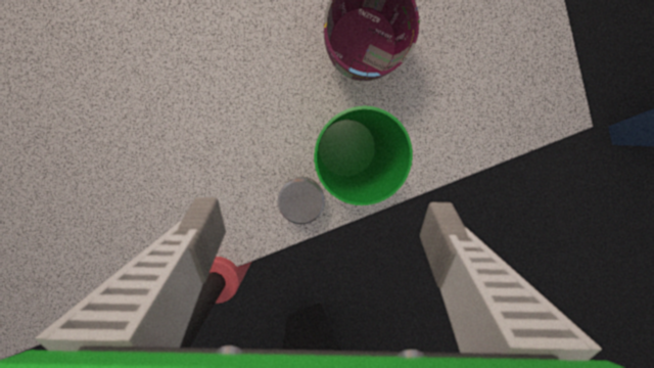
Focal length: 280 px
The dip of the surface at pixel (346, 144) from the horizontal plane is 0°.
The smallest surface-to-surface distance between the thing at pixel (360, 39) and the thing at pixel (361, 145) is 2.2 inches.
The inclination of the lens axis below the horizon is 80°.
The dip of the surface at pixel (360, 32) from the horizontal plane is 0°.
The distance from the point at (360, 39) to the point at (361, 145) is 7.2 inches.
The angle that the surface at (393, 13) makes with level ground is 81°.
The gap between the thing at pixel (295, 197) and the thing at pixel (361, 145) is 1.1 inches.
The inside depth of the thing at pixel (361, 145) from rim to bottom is 7.7 inches.
